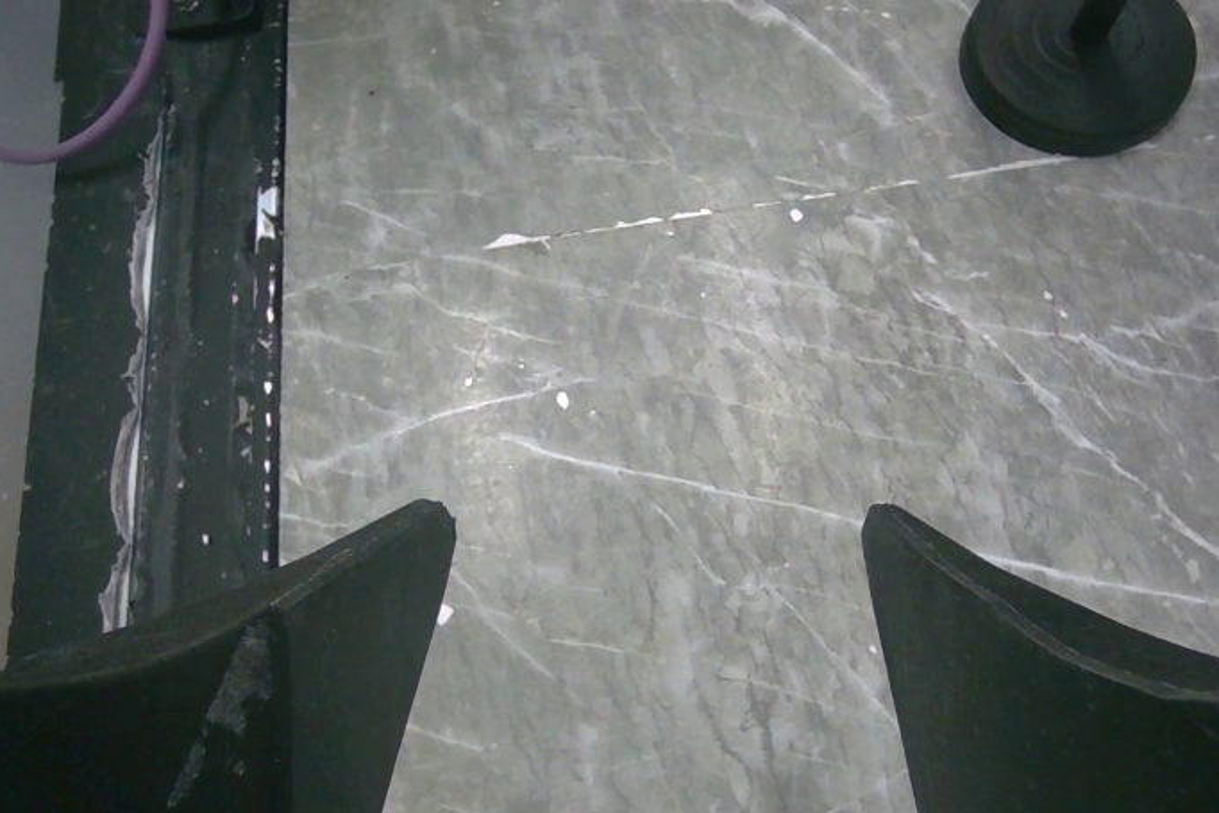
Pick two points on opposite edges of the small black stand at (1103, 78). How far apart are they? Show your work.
Real span ~ 10.6 cm
Edge pixels: (964, 78), (1191, 78)
Apparent span = 1191 - 964 = 227 px
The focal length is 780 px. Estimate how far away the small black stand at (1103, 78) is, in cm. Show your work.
Distance from the camera = focal length * real span / apparent span = 780 * 10.6 / 227 = 36.4 cm
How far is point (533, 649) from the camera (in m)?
0.325
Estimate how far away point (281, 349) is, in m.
0.372
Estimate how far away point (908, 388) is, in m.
0.347
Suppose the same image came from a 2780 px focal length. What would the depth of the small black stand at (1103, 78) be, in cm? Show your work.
Distance from the camera = focal length * real span / apparent span = 2780 * 10.6 / 227 = 129.8 cm
